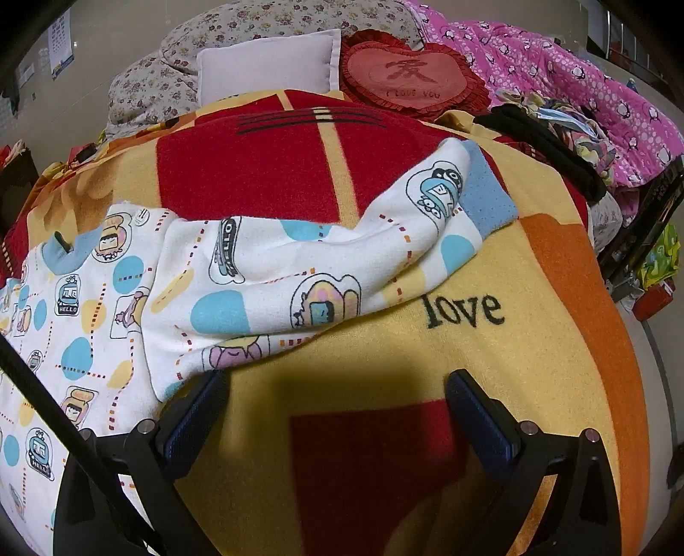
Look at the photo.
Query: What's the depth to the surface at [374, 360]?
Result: Depth: 0.114 m.
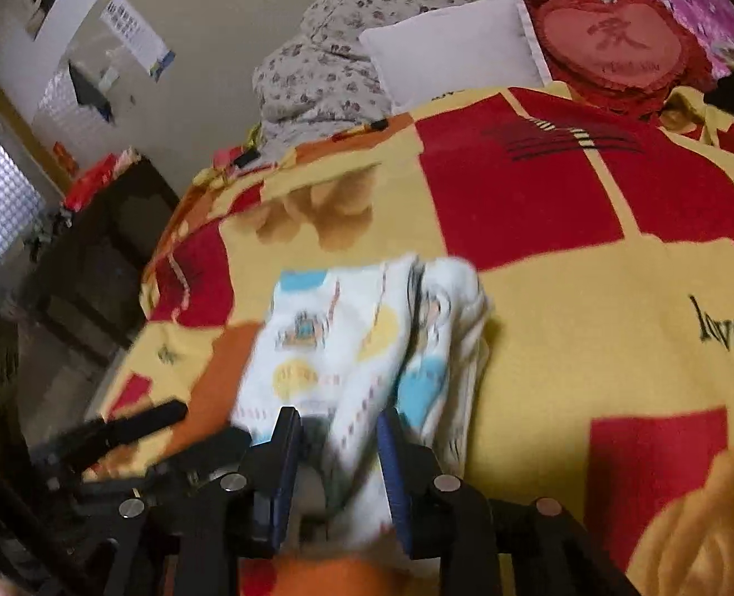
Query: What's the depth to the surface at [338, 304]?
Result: Depth: 0.168 m.
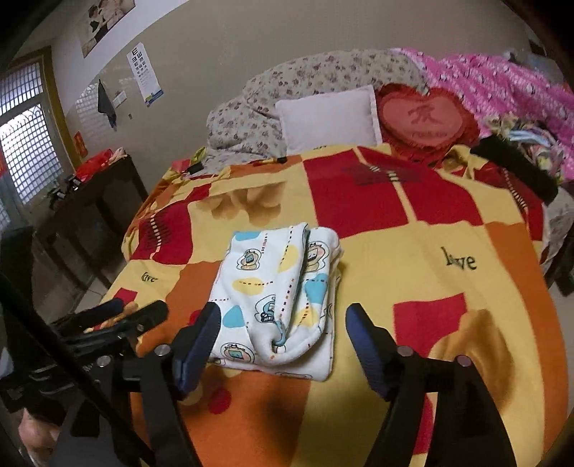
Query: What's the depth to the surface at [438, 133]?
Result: Depth: 0.548 m.
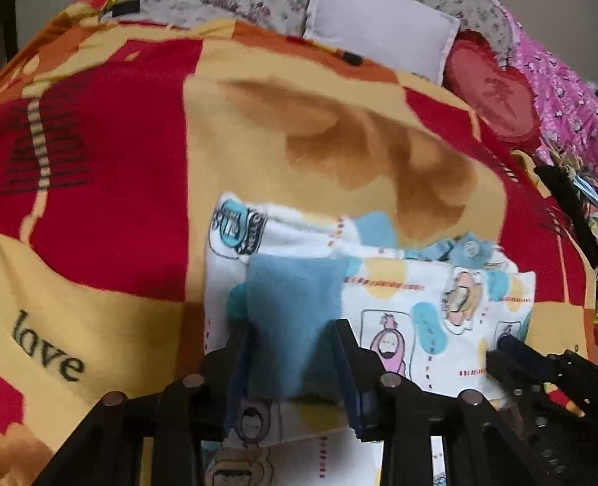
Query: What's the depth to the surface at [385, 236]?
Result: Depth: 0.151 m.
